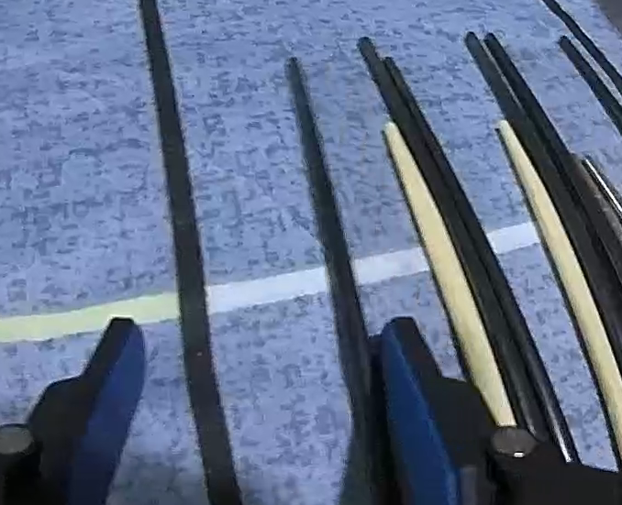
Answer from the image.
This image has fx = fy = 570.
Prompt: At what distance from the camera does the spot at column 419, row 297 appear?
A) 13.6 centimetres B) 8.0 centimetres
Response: A) 13.6 centimetres

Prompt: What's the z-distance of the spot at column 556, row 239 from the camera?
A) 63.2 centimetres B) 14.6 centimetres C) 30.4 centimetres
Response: B) 14.6 centimetres

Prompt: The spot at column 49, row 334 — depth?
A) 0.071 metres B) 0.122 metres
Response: B) 0.122 metres

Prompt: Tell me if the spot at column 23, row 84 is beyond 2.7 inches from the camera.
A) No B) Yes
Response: B) Yes

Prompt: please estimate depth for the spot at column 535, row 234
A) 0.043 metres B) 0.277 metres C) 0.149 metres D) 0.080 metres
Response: C) 0.149 metres

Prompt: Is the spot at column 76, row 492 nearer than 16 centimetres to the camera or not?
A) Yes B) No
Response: A) Yes

